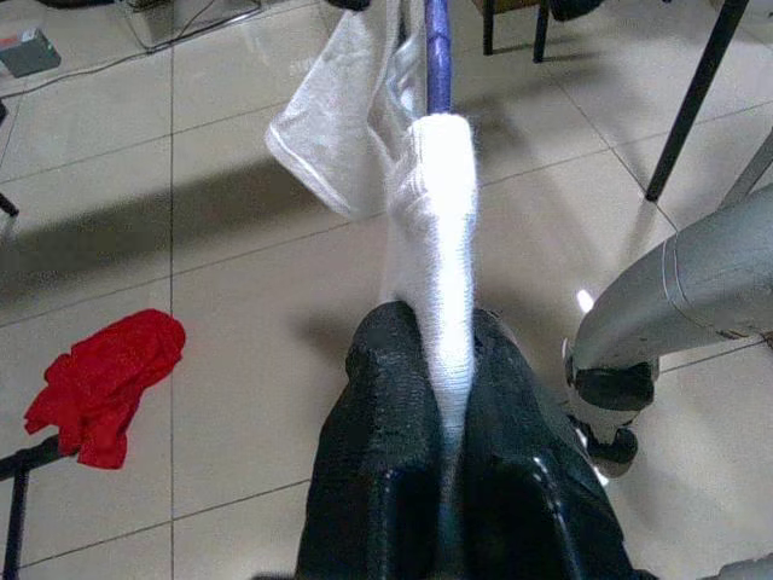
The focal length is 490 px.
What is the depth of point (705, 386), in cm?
87.9
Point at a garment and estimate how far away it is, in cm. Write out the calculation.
Position in the image: (98, 381)
Endpoints: (64, 453), (143, 310)
Apparent size = sqrt((143 - 64)**2 + (453 - 310)**2) = 163 px
Real size ~ 31.4 cm
Distance from the camera = focal length * real size / apparent size = 490 * 31.4 / 163 = 94.4 cm
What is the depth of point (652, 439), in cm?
84.6
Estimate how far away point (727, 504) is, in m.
0.78
